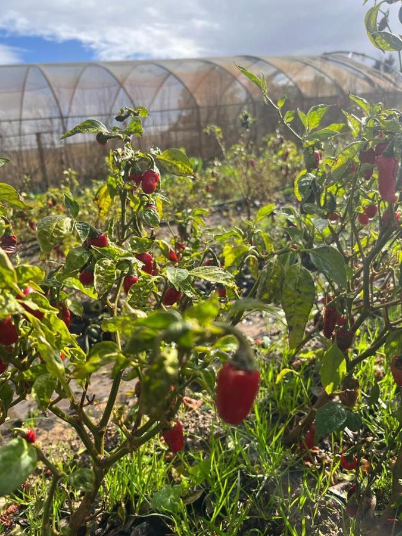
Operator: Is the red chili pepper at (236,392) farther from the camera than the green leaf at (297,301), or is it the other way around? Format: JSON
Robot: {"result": "green leaf"}
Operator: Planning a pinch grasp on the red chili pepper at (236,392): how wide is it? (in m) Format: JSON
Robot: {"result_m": 0.031}
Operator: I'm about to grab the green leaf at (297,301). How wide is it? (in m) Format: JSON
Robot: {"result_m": 0.031}
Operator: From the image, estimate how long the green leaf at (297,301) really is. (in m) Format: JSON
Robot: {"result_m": 0.082}
